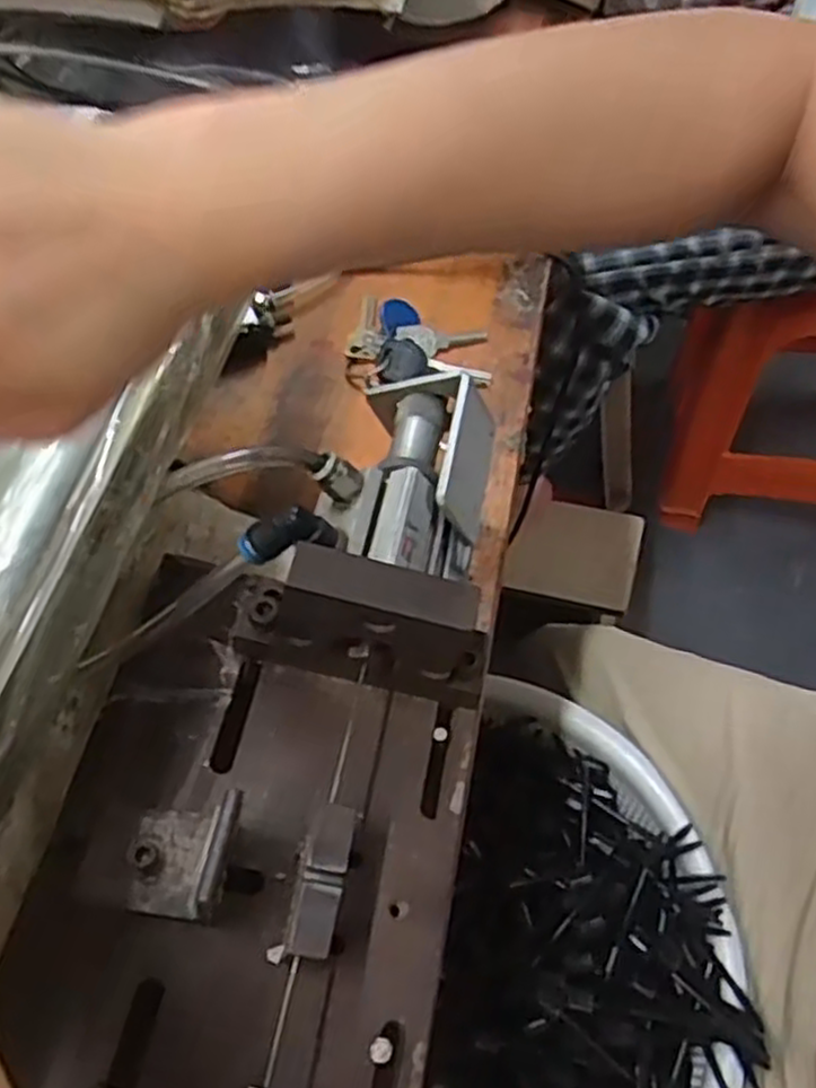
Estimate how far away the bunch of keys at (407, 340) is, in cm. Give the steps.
Endpoints: (346, 343), (487, 340)
Actual size ≈ 8.6 cm
Size in the image = √((487 − 346)² + (343 − 340)²) = 141 px
Focal length ≈ 850 px
Distance = focal length × actual size / size in the image = 850 × 8.6 / 141 = 51.8 cm
